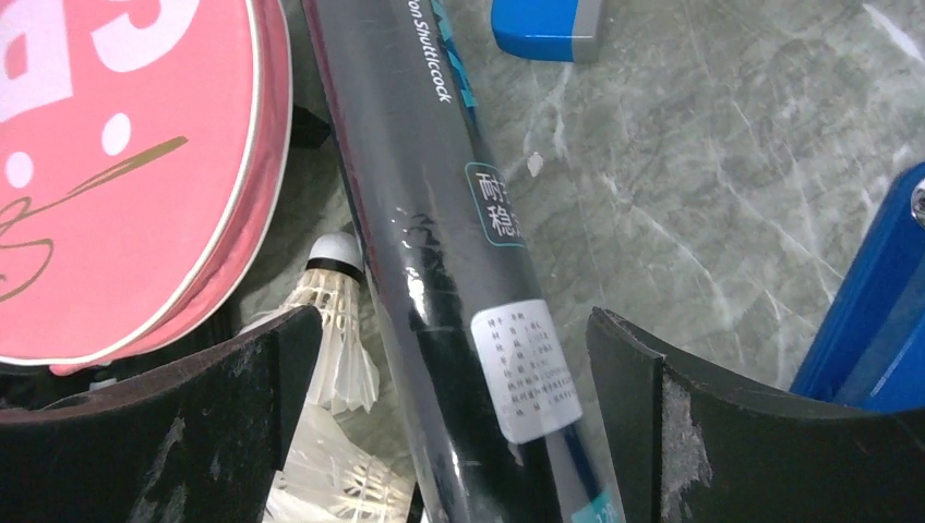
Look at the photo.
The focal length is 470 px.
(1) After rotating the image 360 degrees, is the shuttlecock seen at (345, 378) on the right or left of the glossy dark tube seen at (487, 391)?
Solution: left
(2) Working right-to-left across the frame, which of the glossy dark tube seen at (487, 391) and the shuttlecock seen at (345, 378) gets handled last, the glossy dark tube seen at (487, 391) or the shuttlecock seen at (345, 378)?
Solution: the shuttlecock
